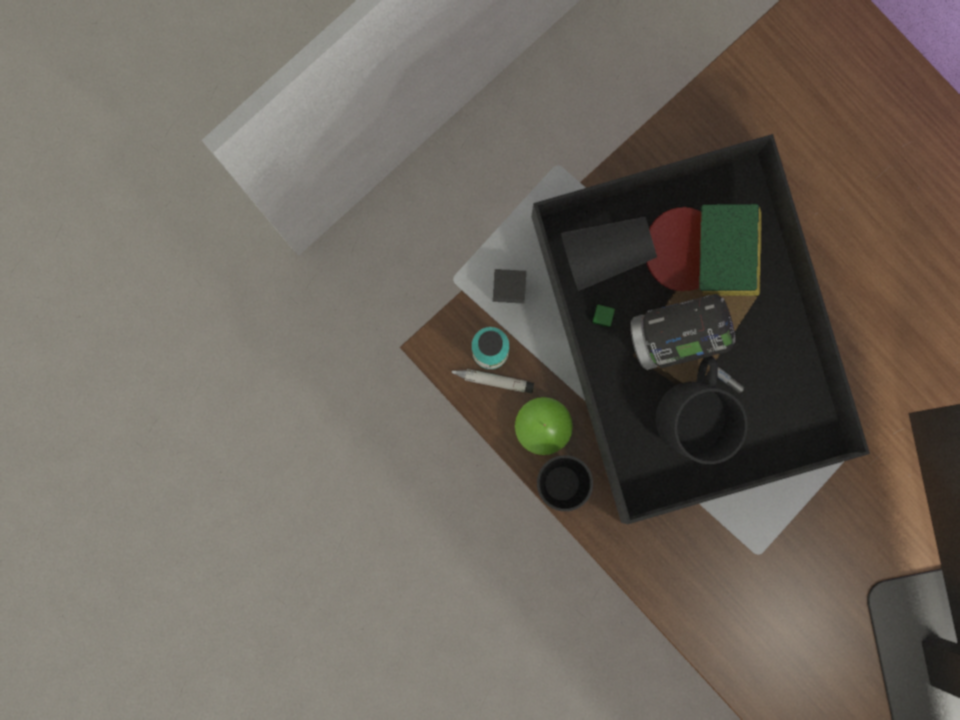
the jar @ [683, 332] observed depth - 2.31 m
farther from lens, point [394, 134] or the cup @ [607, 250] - Point [394, 134]
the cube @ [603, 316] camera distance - 2.44 m
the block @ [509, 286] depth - 2.41 m
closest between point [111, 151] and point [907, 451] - Point [907, 451]
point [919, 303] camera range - 2.47 m
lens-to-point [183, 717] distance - 3.19 m
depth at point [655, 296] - 2.46 m
